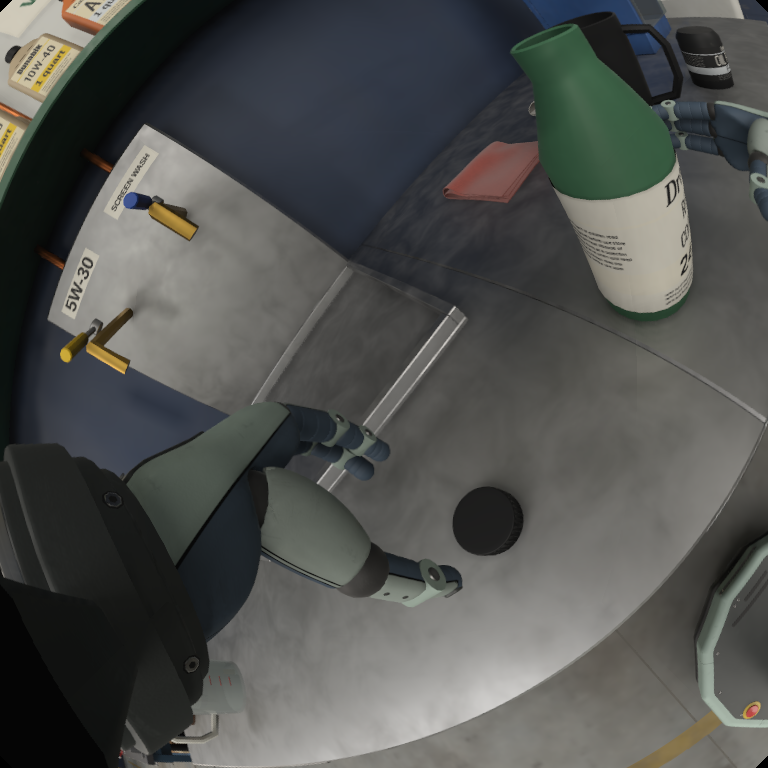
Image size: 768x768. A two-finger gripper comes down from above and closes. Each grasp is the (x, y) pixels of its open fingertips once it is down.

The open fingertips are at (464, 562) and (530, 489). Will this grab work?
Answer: Yes

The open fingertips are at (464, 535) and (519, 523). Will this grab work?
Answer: No

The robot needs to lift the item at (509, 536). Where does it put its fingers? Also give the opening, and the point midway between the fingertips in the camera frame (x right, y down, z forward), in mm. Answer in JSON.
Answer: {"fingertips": [[478, 568], [501, 475]], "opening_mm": 71, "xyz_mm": [77, 99, 208]}

